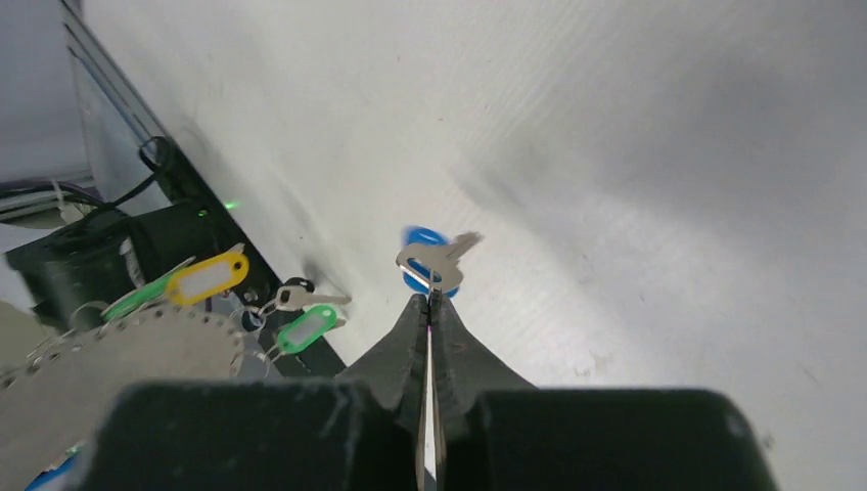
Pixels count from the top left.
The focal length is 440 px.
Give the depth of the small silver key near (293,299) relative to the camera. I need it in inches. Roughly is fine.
13
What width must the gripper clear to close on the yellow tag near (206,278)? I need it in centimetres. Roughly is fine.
2
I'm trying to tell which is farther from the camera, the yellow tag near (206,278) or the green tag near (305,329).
green tag
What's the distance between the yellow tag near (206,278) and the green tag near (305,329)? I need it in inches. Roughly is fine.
3
